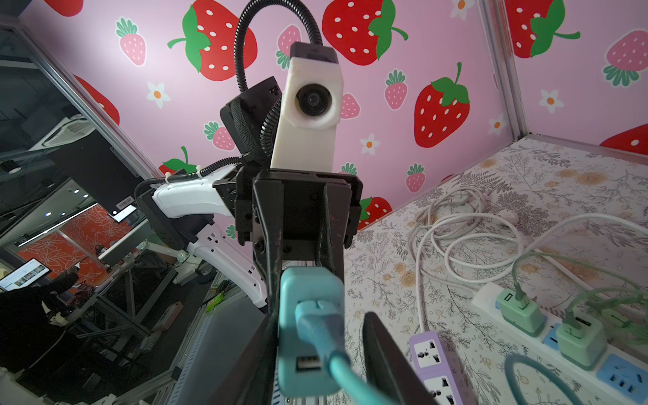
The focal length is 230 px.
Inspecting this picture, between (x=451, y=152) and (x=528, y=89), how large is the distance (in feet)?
0.747

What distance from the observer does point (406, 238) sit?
61.3 centimetres

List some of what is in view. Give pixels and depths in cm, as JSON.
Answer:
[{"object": "white strip", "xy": [486, 294], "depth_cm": 37.6}]

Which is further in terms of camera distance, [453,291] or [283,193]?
[453,291]

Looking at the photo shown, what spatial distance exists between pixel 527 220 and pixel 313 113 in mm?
542

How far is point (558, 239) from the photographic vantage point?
40.6 cm

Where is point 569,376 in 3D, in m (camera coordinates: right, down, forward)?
(0.313, 0.207, 0.284)

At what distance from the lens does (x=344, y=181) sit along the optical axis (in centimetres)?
16.1

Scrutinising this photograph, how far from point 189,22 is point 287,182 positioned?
665 millimetres

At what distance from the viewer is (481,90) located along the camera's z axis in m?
0.661

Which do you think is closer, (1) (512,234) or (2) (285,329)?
(2) (285,329)

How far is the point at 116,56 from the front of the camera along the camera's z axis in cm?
59.7

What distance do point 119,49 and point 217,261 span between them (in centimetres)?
60.0

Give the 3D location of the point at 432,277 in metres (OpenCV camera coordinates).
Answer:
(0.238, 0.155, 0.481)

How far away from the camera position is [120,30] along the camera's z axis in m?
0.575

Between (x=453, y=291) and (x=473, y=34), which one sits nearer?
(x=453, y=291)

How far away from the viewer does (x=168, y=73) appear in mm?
617

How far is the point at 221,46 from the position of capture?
596 millimetres
